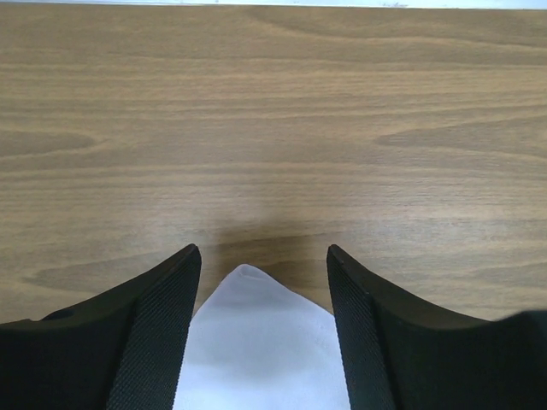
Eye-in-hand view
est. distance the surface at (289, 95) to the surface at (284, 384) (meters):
0.151
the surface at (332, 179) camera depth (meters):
0.174
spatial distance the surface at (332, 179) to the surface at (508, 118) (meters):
0.099
